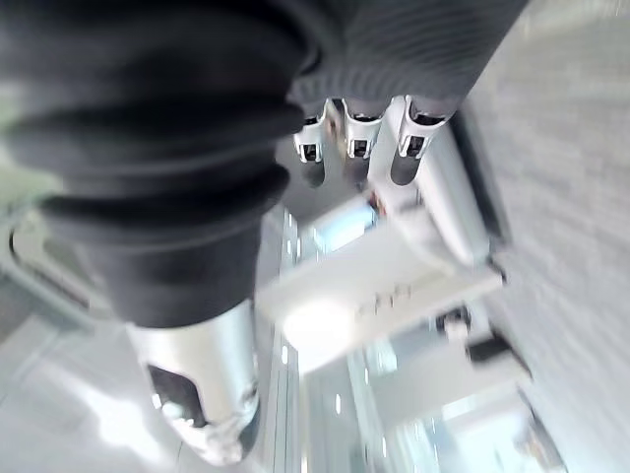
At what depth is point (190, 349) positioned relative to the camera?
7.9 cm

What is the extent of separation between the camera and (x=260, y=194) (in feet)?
0.22

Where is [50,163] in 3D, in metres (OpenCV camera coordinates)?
(-0.044, -0.015, 0.051)

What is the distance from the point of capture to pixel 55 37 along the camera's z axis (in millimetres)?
41

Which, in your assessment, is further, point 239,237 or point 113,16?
point 239,237

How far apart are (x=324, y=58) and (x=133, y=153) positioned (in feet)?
0.15

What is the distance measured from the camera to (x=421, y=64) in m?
0.08

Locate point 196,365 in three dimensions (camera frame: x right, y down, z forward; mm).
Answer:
(-30, 32, 81)

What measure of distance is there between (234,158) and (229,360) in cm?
5.5

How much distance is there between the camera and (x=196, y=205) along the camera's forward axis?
61 millimetres

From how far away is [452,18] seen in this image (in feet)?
0.21

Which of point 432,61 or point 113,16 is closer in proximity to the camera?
point 113,16

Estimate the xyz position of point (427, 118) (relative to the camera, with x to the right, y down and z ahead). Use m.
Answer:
(0.048, -0.050, 0.118)

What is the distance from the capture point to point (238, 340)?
0.08m

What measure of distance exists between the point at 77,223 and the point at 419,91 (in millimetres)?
92

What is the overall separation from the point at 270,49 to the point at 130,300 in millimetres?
63

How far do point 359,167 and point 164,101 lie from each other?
135 millimetres

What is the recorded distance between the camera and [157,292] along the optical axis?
70 millimetres

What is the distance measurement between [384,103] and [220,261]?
91 millimetres

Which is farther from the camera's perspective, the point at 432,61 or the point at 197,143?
the point at 432,61

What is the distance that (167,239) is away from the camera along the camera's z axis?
0.198 feet
